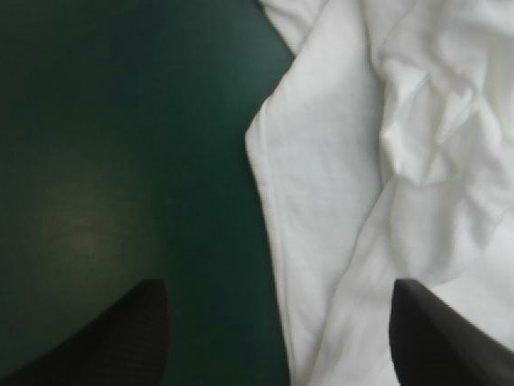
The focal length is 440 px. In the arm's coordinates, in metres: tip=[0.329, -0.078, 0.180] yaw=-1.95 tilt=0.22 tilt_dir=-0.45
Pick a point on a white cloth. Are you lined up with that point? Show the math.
White cloth: pixel (409, 152)
Spot straight below the gripper: (278, 231)
Error right in the image ≈ 0.058 m
Error up in the image ≈ 0.037 m
Image right, in the arm's axes = (cos(yaw), sin(yaw)) = (cos(-1.95), sin(-1.95)) = (-0.370, -0.929)
Image up, in the arm's axes = (-sin(yaw), cos(yaw)) = (0.929, -0.370)
Move = error right * image right + error up * image up = 0.058 * (-0.370, -0.929) + 0.037 * (0.929, -0.370) = (0.013, -0.068) m
New position = tip + move = (0.329, -0.078) + (0.013, -0.068) = (0.342, -0.146) m
Length of the move = sqrt(0.013^2 + (-0.068)^2) = 0.069 m
Lined up (within 0.02 m)? 0.069 >= 0.02, so no
